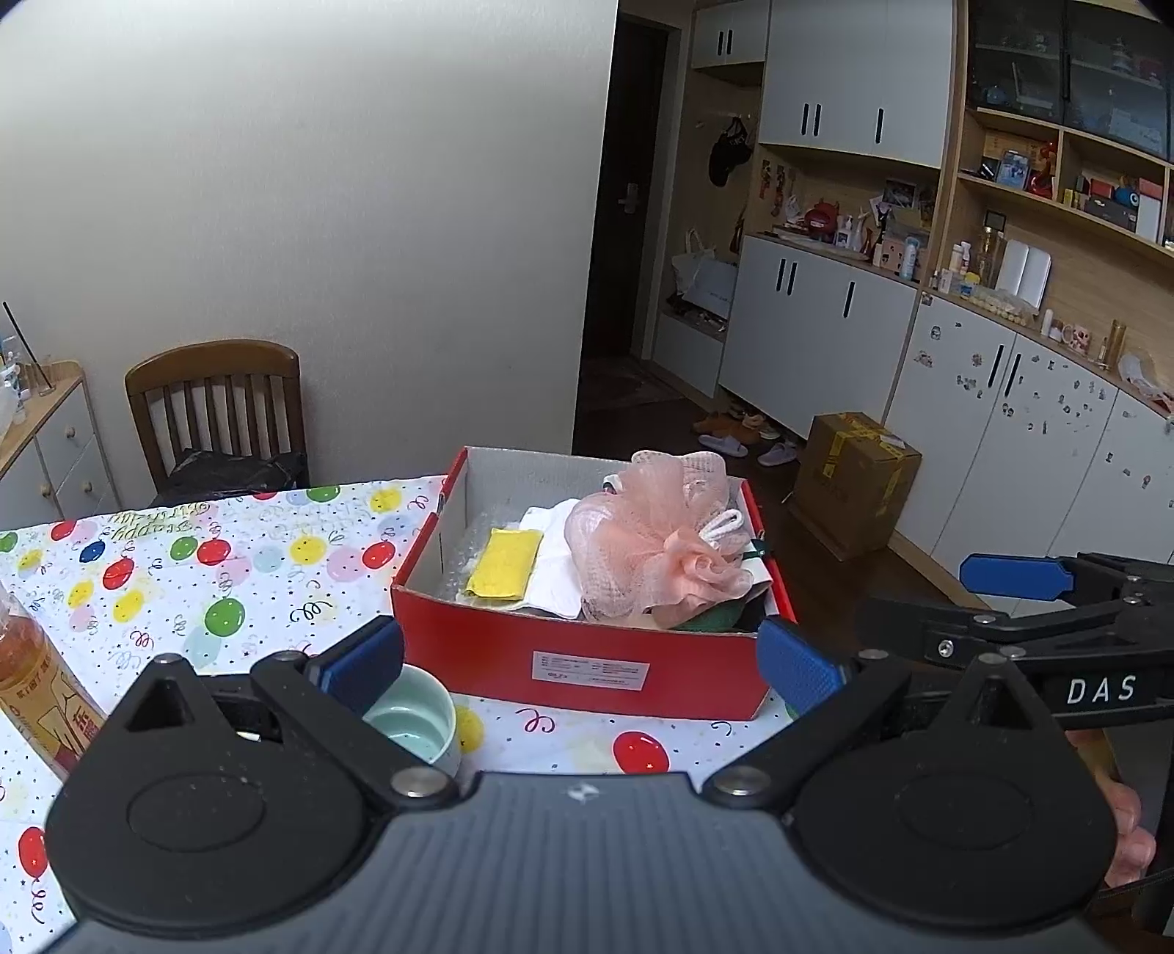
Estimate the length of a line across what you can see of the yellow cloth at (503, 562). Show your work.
True span: about 4.2 cm
Edge pixels: (480, 555), (532, 571)
Apparent span = sqrt((532 - 480)^2 + (571 - 555)^2) = 54 px
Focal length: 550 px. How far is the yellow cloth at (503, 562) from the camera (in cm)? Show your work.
Depth = focal length * true span / apparent span = 550 * 4.2 / 54 = 42.8 cm
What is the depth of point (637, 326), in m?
3.211
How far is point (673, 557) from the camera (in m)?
0.344
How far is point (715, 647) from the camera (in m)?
0.343
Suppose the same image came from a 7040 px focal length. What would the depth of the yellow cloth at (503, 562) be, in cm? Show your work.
Depth = focal length * true span / apparent span = 7040 * 4.2 / 54 = 547.6 cm
